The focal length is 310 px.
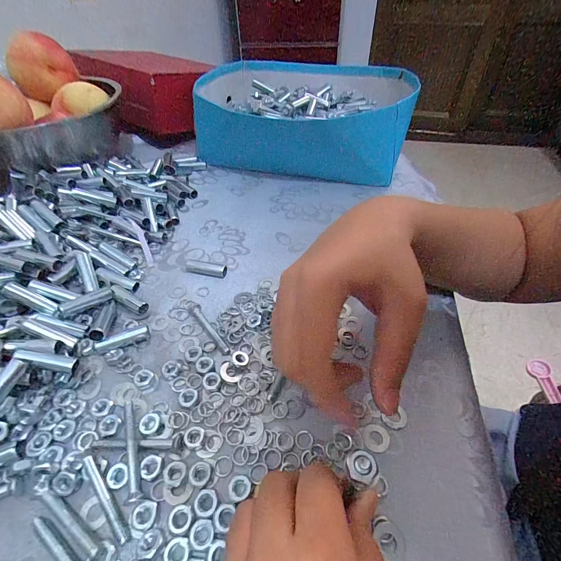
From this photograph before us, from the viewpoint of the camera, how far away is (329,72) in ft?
1.749

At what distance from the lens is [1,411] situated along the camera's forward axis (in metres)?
0.197

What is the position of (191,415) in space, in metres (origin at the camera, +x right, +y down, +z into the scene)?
(-0.060, 0.090, 0.210)

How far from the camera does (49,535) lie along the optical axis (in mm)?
164

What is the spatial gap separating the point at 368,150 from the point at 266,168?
140mm

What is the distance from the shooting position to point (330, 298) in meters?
0.152

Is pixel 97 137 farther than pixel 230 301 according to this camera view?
Yes

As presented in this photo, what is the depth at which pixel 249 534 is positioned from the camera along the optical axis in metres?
0.129

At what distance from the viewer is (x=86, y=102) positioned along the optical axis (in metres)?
0.422

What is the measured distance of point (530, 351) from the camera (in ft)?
3.430

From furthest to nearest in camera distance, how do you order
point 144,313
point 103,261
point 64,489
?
point 103,261, point 144,313, point 64,489

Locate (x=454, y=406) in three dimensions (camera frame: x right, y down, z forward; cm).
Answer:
(11.7, 8.5, 21.1)

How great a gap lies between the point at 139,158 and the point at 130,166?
48 mm

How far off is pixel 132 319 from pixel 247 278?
10.5 centimetres

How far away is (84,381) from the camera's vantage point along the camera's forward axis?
227 millimetres

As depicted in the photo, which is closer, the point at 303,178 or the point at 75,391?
the point at 75,391

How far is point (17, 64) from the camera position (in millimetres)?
409

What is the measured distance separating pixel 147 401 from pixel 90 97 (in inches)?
16.58

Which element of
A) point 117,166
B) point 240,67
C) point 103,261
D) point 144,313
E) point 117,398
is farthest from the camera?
point 240,67

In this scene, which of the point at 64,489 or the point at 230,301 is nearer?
the point at 64,489

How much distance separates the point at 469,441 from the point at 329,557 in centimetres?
13.7

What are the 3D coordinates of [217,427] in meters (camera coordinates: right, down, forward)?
(-0.041, 0.095, 0.204)

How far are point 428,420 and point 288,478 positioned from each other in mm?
106
